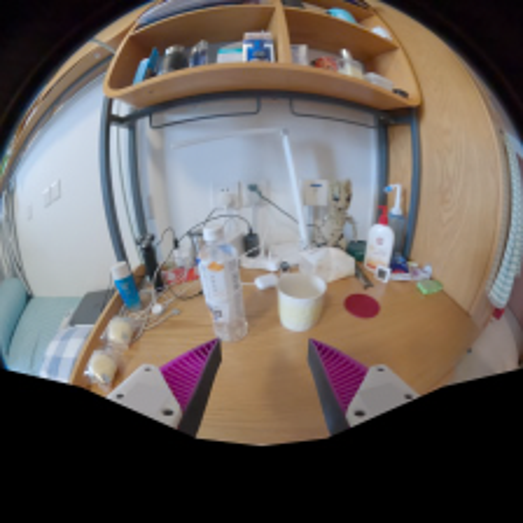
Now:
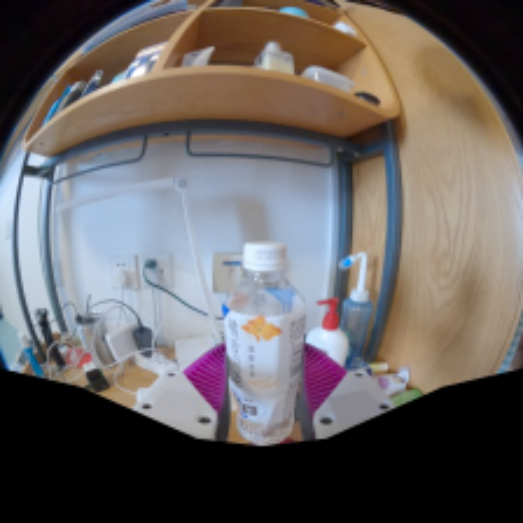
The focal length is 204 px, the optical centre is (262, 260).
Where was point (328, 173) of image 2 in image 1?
[371, 131]
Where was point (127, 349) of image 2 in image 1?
[238, 251]
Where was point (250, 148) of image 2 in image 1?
[319, 109]
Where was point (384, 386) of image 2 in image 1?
[416, 274]
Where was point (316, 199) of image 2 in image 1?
[364, 147]
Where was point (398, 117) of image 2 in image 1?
[419, 105]
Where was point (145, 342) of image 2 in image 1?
[255, 243]
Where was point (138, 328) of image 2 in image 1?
[248, 233]
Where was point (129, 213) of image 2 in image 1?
[232, 151]
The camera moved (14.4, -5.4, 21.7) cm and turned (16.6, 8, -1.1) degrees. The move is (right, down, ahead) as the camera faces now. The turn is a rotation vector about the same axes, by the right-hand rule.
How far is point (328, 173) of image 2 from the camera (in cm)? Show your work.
In image 1: (371, 131)
Lens distortion: too large to triangulate
Depth by eye ≈ 50.5 cm
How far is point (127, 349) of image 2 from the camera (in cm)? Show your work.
In image 1: (238, 251)
Lens distortion: too large to triangulate
Depth by eye ≈ 33.9 cm
